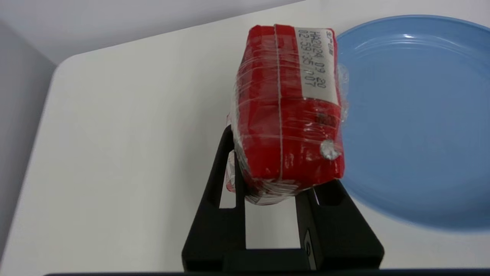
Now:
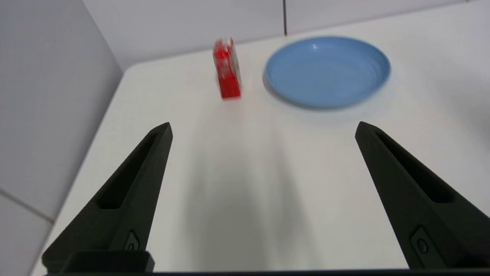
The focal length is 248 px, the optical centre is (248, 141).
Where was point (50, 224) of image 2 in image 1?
out of view
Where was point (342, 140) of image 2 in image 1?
out of view
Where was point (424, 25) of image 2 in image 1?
out of view
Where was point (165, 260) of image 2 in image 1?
out of view
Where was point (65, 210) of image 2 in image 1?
out of view
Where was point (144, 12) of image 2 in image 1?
out of view
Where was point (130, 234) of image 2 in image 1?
on the gripper
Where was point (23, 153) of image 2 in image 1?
out of view
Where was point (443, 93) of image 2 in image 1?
out of view
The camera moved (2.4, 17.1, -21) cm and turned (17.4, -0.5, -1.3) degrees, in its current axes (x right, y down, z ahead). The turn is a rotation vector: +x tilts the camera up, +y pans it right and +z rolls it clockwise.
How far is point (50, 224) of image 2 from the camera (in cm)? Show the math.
Same point in image 1: out of view, so can't triangulate
Depth by eye ≈ 30.6 cm
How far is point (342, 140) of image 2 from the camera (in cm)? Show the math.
Same point in image 1: out of view, so can't triangulate
Depth by eye ≈ 32.7 cm
